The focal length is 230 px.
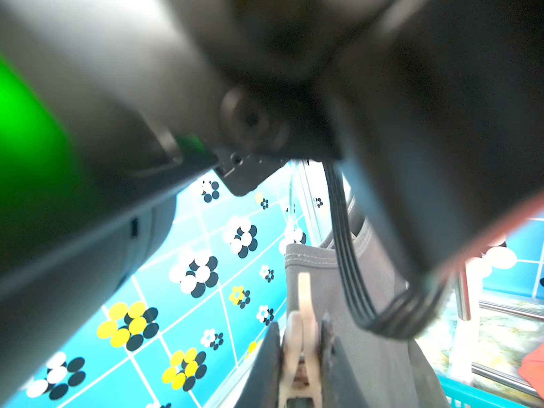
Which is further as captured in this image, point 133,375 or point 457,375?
point 133,375

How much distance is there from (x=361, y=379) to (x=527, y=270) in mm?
635

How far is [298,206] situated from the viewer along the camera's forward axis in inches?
33.10

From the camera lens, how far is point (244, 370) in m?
0.585

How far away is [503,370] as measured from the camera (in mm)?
364

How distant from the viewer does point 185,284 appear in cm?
55.0

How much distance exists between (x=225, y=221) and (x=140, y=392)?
365 millimetres

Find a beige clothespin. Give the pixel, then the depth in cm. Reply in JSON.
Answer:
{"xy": [300, 346], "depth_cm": 7.7}

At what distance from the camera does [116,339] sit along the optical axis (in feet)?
1.508

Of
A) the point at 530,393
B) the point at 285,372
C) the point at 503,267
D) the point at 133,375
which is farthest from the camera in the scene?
the point at 503,267

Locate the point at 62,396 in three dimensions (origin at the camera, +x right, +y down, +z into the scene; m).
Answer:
(-0.340, 0.293, 0.412)

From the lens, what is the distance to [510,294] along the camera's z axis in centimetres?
48.0

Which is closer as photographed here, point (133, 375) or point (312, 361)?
point (312, 361)

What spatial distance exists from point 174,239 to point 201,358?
281mm

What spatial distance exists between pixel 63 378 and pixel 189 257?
25.6 cm

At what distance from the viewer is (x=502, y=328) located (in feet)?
1.378

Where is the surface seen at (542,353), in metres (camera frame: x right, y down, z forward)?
(0.479, 0.248, 0.363)

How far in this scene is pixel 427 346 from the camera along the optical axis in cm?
44.5
